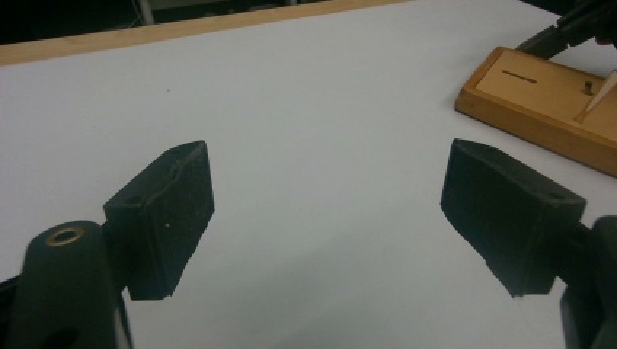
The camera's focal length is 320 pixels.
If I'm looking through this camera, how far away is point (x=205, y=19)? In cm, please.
39.1
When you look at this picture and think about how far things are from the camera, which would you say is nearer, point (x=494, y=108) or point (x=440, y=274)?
point (x=440, y=274)
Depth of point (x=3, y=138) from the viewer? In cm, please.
21.0
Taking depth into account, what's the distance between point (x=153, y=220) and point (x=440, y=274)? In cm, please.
15.0
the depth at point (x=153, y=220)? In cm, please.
6.7
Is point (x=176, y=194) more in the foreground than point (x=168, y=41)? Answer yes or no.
yes
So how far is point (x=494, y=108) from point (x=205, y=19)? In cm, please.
34.0
